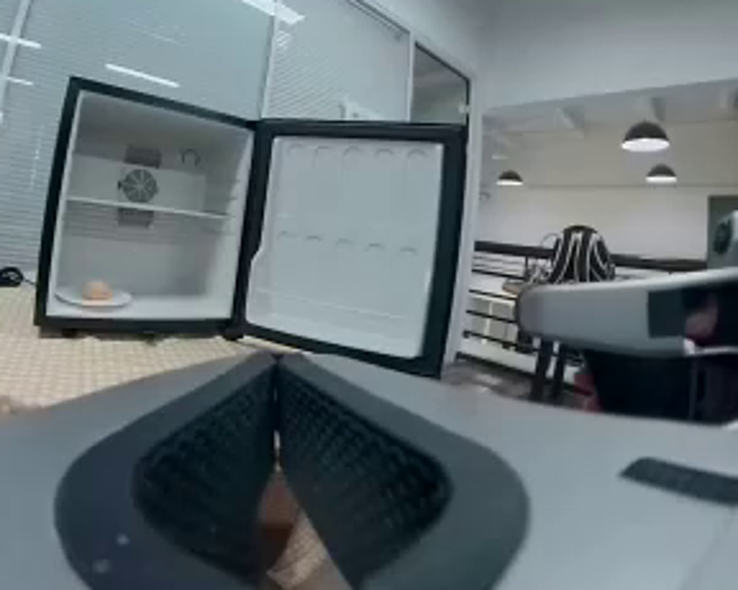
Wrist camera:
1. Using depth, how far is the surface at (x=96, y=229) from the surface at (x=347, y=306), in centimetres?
approximately 59 cm
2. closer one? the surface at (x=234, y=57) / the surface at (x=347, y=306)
the surface at (x=347, y=306)
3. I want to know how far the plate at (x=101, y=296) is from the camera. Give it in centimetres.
approximately 65 cm
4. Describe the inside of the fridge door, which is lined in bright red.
The inside of the door is white rather than red, with rows of molded curved ridges.
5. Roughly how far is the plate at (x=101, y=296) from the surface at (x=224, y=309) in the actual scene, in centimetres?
approximately 27 cm
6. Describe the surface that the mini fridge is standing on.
It stands on a light beige surface with a fine checked or woven-looking pattern.
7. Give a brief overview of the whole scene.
A small black fridge with a white interior stands open, with a plate holding a small light brown item at the bottom. Behind it are glass panels with blinds, and to the right is an open indoor area with dark hanging lamps, a railing and a black-and-white striped chair. Dark, textured gripper jaws fill the foreground.
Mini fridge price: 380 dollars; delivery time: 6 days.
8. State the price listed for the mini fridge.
380 dollars
